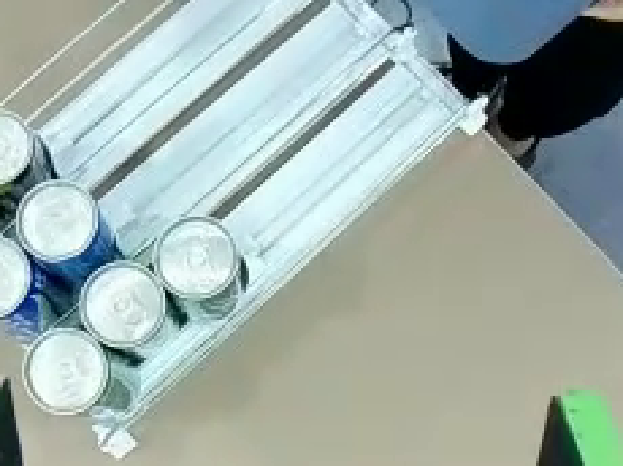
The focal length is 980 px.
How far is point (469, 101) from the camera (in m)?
0.744
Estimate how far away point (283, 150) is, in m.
0.743
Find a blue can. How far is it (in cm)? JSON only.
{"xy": [63, 234], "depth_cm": 58.6}
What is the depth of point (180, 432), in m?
0.685
